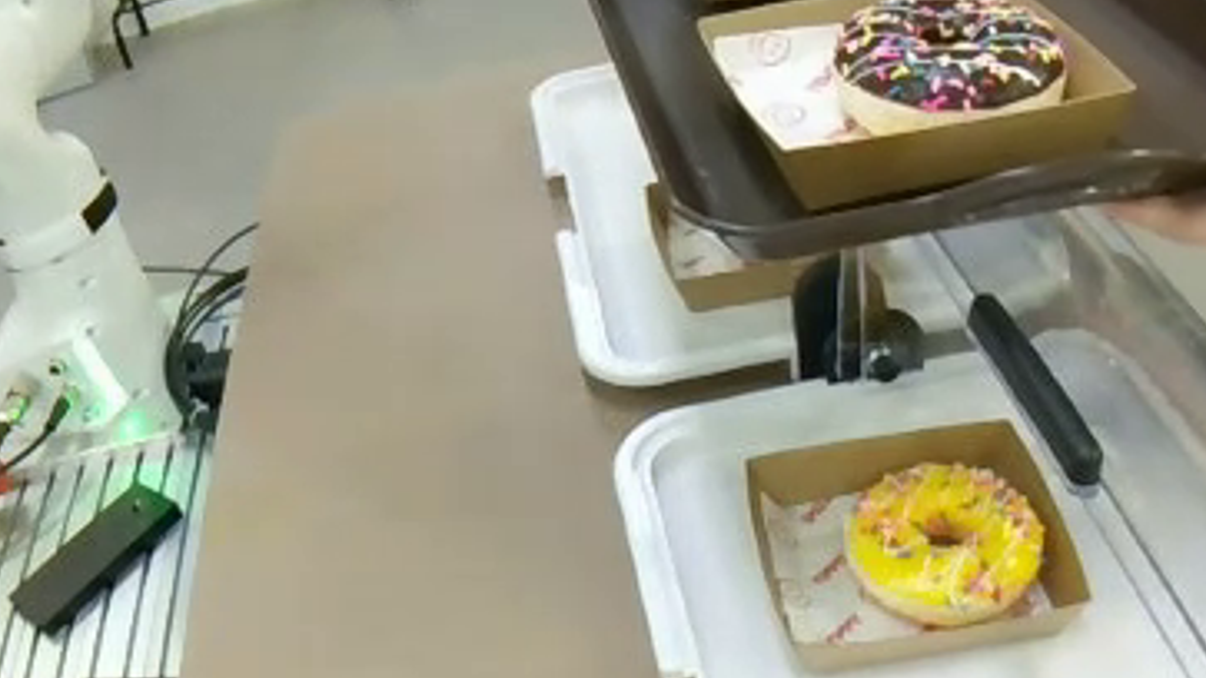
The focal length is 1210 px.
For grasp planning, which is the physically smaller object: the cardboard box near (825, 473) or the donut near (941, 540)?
the donut
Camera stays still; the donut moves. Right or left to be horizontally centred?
left
